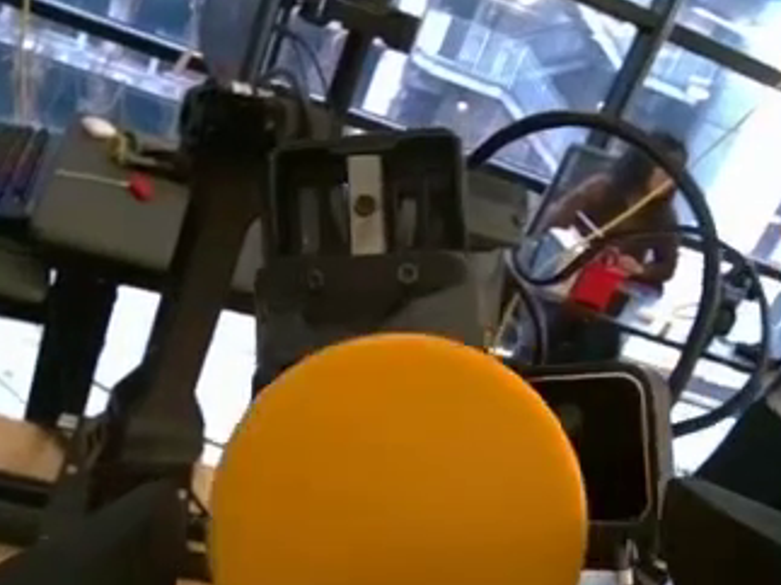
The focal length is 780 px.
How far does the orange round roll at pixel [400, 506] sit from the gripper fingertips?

2 centimeters

